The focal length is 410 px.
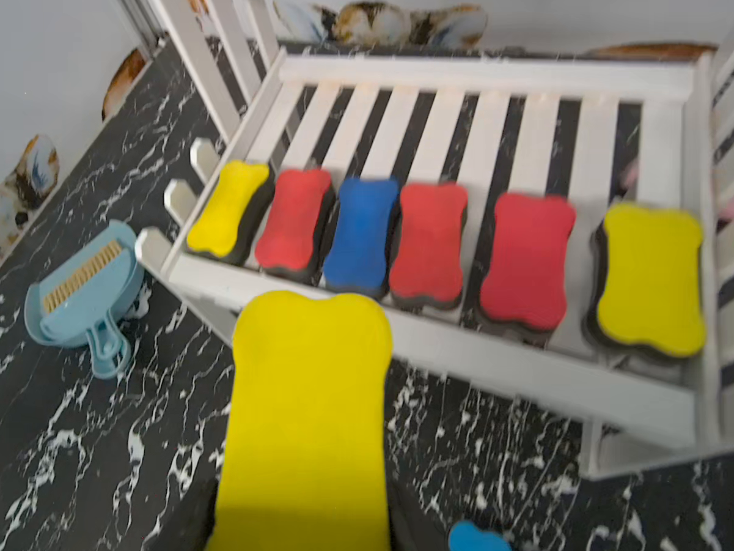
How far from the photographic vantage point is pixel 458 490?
31.7 centimetres

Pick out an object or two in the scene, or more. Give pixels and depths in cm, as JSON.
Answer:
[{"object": "yellow eraser", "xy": [311, 390], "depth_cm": 9.3}]

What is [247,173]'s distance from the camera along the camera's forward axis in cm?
27.5

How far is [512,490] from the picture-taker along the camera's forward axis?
1.033 ft

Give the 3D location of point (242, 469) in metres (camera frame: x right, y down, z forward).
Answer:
(-0.027, 0.038, 0.084)

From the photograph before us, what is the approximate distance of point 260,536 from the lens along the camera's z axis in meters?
0.08

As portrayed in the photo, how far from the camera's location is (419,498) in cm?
31.7

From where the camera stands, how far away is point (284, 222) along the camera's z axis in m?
0.25

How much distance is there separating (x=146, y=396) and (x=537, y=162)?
375 millimetres

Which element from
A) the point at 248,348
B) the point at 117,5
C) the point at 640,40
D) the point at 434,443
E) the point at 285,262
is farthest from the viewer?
the point at 117,5

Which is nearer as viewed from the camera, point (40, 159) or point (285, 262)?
point (285, 262)

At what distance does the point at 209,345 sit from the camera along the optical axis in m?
0.39

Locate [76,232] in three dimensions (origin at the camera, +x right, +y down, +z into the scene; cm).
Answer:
(-37.9, -5.2, 47.8)

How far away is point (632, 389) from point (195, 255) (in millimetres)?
242

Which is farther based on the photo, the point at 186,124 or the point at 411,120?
the point at 186,124

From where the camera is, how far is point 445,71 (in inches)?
12.30

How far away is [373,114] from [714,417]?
0.25 m

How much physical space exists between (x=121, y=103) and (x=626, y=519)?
2.460ft
